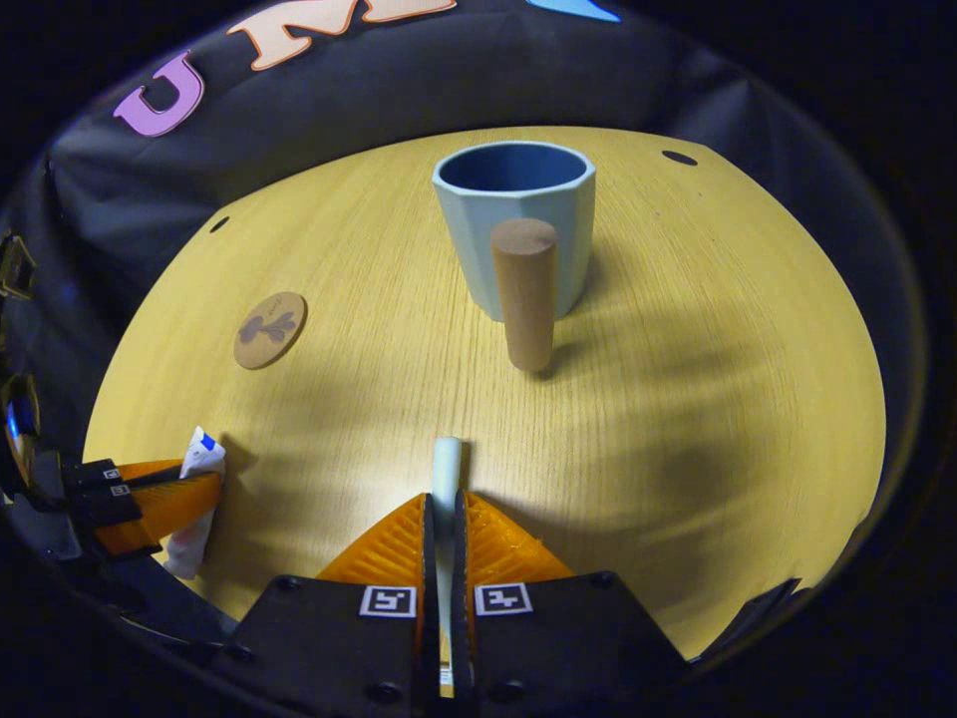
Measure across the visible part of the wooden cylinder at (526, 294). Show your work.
Real span ≈ 2.0 cm
Endpoints: (498, 293), (554, 296)
Span in pixels = √((554 − 498)² + (296 − 293)²) = 56 px
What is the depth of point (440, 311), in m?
0.22
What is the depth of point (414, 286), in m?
0.24
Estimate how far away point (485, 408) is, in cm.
17.5
